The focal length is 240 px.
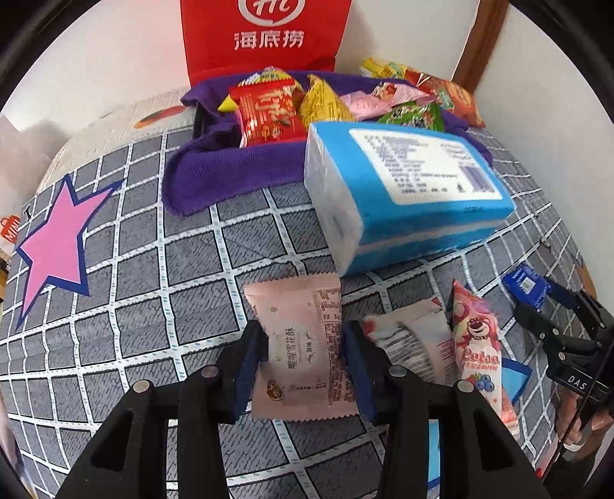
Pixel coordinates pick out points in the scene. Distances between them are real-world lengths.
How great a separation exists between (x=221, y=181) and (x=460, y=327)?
18.1 cm

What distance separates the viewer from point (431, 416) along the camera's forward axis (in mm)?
60

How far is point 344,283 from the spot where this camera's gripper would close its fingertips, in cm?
3.6

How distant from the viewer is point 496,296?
0.485ft

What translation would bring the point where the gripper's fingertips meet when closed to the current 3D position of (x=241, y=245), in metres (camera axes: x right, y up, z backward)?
(-0.039, 0.048, -0.017)

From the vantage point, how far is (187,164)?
0.446 feet

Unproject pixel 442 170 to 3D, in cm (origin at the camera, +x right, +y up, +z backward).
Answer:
(8.9, 6.0, -12.1)

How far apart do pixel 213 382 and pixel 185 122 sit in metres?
0.284

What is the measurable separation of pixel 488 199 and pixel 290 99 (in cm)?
16.1

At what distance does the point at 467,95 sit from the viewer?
29.5 cm

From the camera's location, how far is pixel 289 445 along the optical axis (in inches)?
3.66

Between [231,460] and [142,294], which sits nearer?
[231,460]

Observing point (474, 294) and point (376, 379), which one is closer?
point (376, 379)

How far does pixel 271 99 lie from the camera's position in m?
0.147

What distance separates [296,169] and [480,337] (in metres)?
0.166

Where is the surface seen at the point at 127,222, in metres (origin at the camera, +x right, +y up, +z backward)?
(-0.139, 0.034, -0.147)

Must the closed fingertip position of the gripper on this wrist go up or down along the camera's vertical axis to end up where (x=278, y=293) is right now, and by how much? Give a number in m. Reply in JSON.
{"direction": "up", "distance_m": 0.021}

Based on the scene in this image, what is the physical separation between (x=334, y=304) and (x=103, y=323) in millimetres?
147

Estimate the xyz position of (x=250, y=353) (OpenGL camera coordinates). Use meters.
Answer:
(-0.021, -0.035, -0.087)

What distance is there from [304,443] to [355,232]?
0.356 feet

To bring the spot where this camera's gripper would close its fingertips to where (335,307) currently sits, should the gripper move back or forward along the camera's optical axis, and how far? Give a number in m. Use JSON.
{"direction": "back", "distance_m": 0.021}

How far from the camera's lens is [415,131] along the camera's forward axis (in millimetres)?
141

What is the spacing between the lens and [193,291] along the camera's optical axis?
0.129m

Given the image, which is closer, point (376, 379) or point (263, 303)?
point (376, 379)

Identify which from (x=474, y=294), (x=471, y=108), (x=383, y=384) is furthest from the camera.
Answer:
(x=471, y=108)

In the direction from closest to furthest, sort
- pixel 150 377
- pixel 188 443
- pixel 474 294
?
pixel 188 443 → pixel 150 377 → pixel 474 294

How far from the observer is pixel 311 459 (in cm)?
8.9
